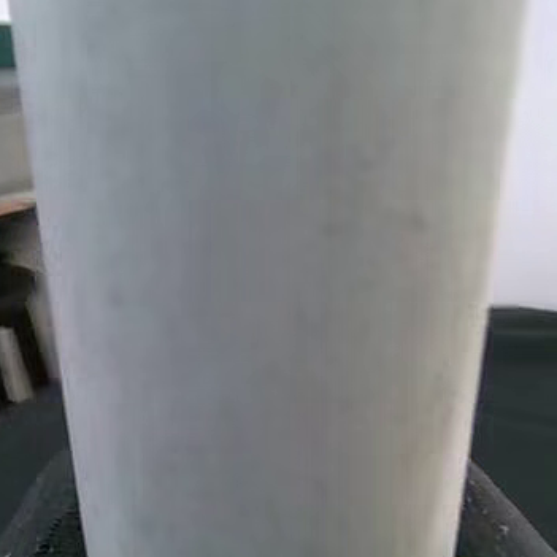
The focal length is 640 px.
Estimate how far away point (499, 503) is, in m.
0.072
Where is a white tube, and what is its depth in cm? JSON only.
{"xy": [270, 361], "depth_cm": 5.2}
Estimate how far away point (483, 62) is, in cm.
4.7
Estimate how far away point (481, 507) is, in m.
0.070
